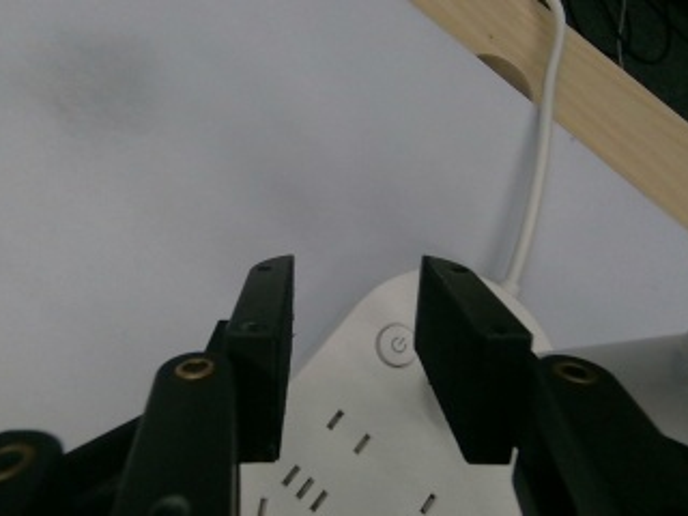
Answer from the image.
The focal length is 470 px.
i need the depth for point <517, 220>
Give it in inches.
9.7 inches
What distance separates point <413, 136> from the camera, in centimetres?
24.4 centimetres
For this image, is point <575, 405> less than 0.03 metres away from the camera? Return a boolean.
false
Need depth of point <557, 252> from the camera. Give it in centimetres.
24.5 centimetres
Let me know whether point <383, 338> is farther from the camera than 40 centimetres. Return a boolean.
false
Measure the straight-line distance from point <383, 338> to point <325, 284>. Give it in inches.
1.7 inches
